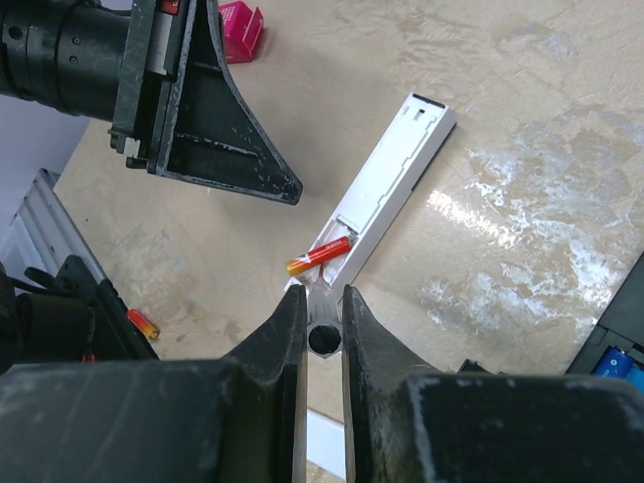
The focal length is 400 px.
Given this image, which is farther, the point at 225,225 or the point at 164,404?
the point at 225,225

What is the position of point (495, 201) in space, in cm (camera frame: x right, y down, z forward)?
(9.4, -2.6, 22.5)

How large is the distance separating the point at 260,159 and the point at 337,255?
0.241ft

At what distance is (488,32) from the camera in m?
0.251

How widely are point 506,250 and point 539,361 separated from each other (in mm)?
60

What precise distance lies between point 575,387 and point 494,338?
0.628ft

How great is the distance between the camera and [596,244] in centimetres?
19.4

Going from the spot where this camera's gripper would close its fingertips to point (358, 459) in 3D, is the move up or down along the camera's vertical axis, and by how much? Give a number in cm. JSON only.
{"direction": "down", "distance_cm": 1.9}

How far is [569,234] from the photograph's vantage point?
0.201m

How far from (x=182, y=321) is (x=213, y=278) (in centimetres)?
4.8

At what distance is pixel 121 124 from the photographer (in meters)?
0.193

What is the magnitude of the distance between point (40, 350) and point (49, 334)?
0.014 m

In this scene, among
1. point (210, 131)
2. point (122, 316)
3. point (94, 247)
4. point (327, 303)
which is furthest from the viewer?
point (94, 247)

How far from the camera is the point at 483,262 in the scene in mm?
220

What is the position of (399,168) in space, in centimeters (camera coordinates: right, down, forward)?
(4.2, -4.7, 23.5)

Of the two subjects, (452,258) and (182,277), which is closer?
(452,258)

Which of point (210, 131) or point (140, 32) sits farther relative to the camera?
point (210, 131)

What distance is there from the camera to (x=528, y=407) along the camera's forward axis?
32 millimetres

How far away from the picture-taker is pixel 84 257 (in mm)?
445

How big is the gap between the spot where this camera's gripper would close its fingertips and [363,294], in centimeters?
10.8

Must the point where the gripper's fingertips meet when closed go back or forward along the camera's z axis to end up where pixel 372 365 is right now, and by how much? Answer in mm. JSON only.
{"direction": "back", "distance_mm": 75}

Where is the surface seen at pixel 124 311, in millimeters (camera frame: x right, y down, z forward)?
(-199, 62, 381)

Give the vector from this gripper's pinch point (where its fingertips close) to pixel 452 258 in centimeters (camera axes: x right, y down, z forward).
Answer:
(7.3, -1.2, 8.1)

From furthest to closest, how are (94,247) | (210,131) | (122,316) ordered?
(94,247), (122,316), (210,131)

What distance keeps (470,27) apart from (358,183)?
0.130 m

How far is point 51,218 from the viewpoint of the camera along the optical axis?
509 millimetres

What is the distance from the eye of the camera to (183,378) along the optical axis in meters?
0.034
